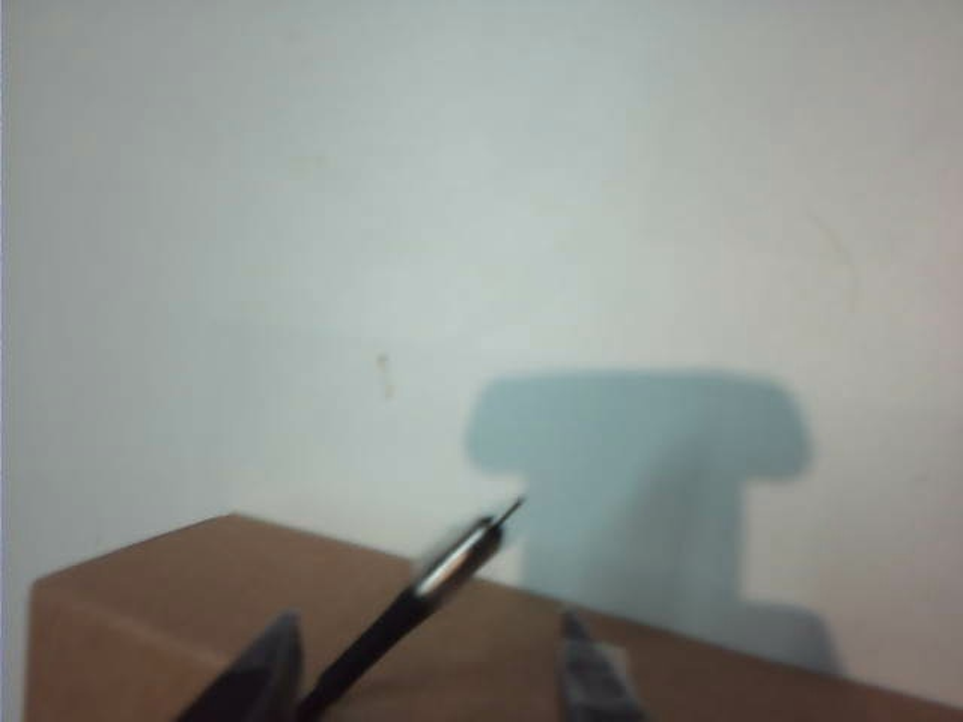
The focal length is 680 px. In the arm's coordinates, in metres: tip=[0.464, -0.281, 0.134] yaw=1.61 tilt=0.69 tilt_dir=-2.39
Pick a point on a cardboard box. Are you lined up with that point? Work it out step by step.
Cardboard box: at (136, 624)
Spot straight below the gripper: (625, 516)
Offset right in the picture ≈ -0.091 m
Offset up in the picture ≈ -0.022 m
Picture right, in the arm's axes = (cos(yaw), sin(yaw)) = (cos(1.61), sin(1.61)) = (-0.039, 0.999)
Picture up, in the arm's axes = (-sin(yaw), cos(yaw)) = (-0.999, -0.039)
Move = offset right × picture right + offset up × picture up = -0.091 × (-0.039, 0.999) + (-0.022) × (-0.999, -0.039) = (0.026, -0.090) m
Target = tip + move = (0.464, -0.281) + (0.026, -0.090) = (0.490, -0.371) m
Length of the move = √(0.026² + (-0.090)²) = 0.094 m
Lined up (within 0.02 m)? 0.094 ≥ 0.02, so no
